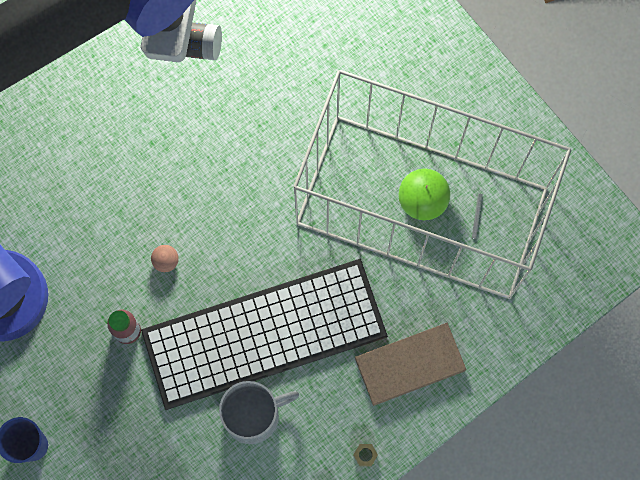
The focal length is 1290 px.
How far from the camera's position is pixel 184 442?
1962 millimetres

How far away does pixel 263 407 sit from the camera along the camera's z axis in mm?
1971

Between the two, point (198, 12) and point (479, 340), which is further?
point (198, 12)

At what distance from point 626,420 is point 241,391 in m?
1.09

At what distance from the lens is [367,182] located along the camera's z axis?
206.2 cm

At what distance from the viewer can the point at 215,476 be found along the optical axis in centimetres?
195.0

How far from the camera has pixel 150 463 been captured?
1954mm

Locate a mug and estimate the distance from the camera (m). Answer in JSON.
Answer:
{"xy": [252, 411], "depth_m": 1.969}

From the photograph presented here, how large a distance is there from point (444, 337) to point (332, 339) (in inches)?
6.75

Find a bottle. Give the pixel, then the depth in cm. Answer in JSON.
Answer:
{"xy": [124, 326], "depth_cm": 191.6}

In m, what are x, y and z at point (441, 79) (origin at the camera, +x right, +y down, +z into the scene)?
(0.198, -0.261, 2.104)

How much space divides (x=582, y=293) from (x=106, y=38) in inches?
34.32

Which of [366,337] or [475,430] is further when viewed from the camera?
[475,430]

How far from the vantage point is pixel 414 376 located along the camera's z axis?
6.447 feet

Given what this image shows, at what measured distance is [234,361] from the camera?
1.98 metres

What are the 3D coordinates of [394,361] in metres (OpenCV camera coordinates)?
(0.114, 0.185, 1.971)

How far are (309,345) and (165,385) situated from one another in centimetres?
22.7

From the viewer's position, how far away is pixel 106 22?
4.814 feet
